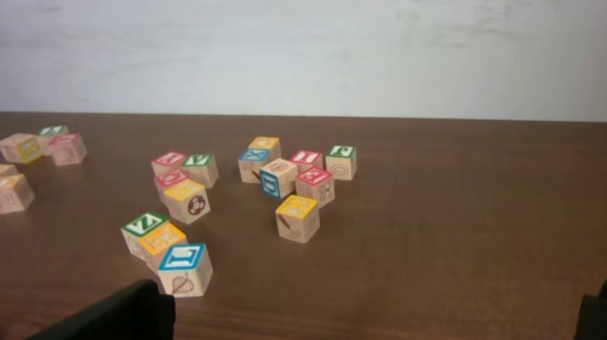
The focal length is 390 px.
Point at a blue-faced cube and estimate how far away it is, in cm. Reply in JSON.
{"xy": [184, 271], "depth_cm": 30.3}
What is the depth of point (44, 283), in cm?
33.4
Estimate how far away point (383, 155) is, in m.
0.52
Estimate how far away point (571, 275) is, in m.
0.33
